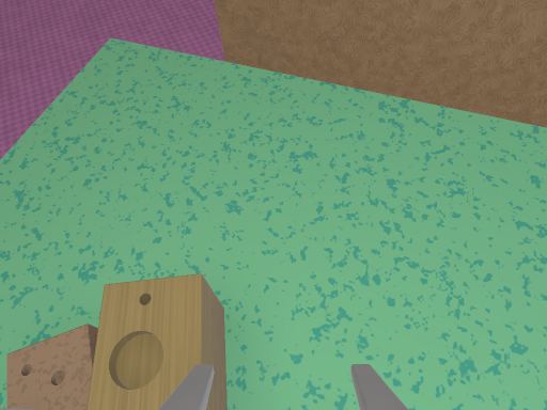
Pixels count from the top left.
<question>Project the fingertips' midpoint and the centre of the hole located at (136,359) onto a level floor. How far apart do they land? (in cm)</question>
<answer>5.9</answer>
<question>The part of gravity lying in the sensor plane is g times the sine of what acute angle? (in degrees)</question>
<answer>30</answer>
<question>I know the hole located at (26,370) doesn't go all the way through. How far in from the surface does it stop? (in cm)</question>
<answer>0.7</answer>
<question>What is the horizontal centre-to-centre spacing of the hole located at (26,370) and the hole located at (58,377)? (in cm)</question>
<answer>1.8</answer>
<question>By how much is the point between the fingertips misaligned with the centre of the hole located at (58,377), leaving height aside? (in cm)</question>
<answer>11.7</answer>
